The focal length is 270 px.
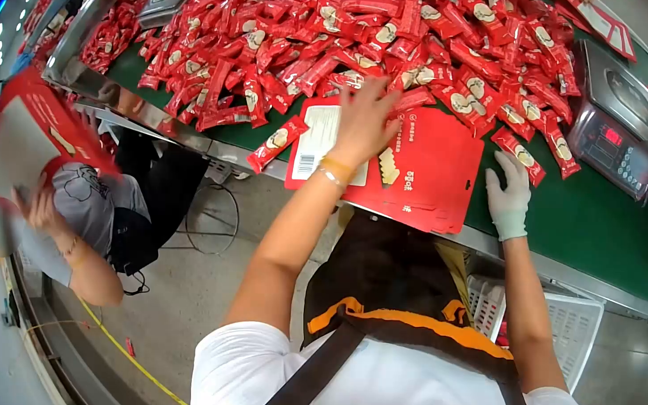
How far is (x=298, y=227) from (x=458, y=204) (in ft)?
0.943

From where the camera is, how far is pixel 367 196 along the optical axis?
0.502 m

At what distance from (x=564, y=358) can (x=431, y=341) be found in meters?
0.967

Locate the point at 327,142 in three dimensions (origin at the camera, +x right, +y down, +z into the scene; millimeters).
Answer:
(6, -118, 529)

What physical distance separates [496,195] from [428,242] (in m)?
0.219

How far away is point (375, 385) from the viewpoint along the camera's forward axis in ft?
0.640

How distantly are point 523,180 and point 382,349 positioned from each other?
368mm

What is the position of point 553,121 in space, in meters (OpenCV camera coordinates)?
(0.474, -0.184, 0.407)

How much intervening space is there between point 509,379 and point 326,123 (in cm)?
51.9

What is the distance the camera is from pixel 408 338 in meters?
0.247

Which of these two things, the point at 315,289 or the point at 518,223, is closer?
the point at 518,223

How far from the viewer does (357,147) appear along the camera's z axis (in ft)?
1.332

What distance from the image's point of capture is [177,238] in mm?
1365

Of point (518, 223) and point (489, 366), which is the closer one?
point (489, 366)

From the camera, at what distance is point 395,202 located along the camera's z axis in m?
0.482

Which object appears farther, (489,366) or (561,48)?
(561,48)

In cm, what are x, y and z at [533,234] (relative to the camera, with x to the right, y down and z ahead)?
(41.0, 5.8, 42.0)

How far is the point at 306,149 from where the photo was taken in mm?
533

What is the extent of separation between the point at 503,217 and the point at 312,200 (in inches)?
12.36

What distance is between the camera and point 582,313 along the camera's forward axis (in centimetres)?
60.6

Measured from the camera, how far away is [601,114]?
32.8 cm
